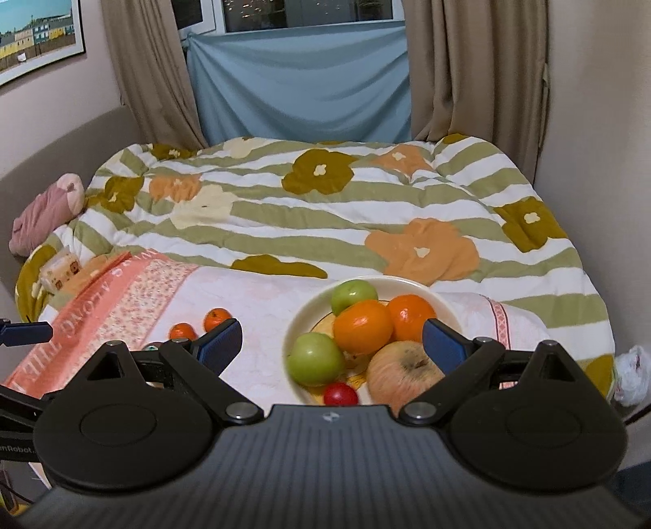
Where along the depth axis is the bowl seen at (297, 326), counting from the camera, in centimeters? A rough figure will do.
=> 33 cm.
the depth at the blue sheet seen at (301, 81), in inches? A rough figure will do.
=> 53 in.
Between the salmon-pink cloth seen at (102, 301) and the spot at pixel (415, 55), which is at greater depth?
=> The spot at pixel (415, 55).
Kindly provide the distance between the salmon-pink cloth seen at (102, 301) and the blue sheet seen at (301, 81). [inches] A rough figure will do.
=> 53 in.
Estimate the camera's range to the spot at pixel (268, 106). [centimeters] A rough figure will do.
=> 144 cm.
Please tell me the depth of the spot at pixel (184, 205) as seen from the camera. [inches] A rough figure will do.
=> 39 in.
